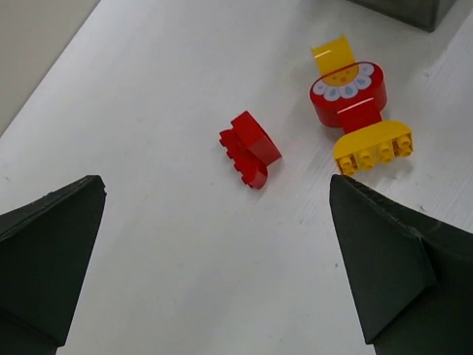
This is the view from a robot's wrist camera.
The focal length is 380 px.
I need the red brick at (250, 148) at the yellow slope at (335, 53). Do I move it left or right in the picture?
right
Tell me the move, in the camera's own directions (left/right, up/down, forward/back), that brings the red brick at (250, 148) to where the yellow studded brick at (374, 146) is.
97 mm to the right; 2 mm up; 35 mm back
Hey, if I nudge the gripper 80 mm forward, are the fingertips going to end up past the yellow slope at (335, 53)? Return a boolean.
false
